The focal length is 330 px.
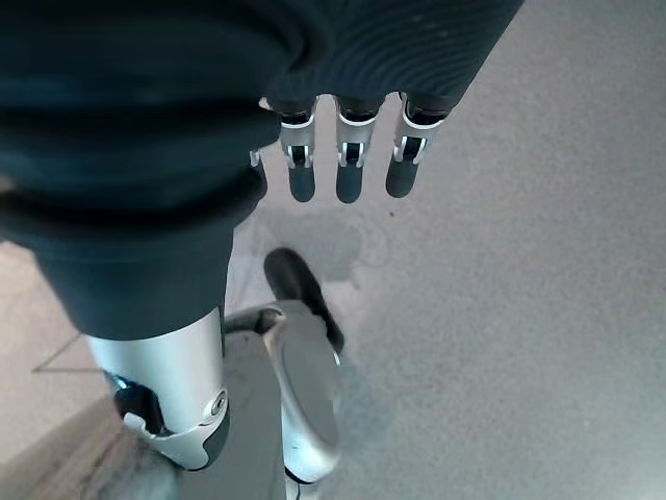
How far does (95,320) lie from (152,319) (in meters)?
0.012

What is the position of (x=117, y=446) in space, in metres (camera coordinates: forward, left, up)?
(0.128, 0.078, -0.071)

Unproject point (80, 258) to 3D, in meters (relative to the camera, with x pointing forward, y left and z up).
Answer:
(0.063, 0.045, 0.001)

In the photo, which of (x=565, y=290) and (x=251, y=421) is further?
(x=565, y=290)

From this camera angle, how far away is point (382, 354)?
1.736 ft

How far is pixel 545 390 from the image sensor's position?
1.668 feet

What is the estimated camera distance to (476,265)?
0.524m

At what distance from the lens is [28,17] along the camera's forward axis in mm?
40

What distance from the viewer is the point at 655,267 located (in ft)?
1.659

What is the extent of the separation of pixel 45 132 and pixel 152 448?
0.375ft

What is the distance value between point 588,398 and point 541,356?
9.3cm

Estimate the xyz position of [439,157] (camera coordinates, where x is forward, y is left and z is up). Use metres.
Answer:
(0.536, -0.200, 0.173)

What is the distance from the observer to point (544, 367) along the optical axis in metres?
0.510

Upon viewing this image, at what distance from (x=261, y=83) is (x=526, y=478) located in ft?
2.170

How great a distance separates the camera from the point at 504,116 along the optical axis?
53.1 centimetres

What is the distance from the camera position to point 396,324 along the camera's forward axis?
530mm

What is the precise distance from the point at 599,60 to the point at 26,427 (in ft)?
3.762

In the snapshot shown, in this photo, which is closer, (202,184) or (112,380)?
(202,184)

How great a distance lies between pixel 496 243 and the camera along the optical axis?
1.718 feet

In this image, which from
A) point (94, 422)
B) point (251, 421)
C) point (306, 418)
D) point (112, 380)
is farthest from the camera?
point (306, 418)

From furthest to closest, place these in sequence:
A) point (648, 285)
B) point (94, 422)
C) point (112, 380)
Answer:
point (648, 285)
point (94, 422)
point (112, 380)

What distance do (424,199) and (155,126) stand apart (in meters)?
0.529
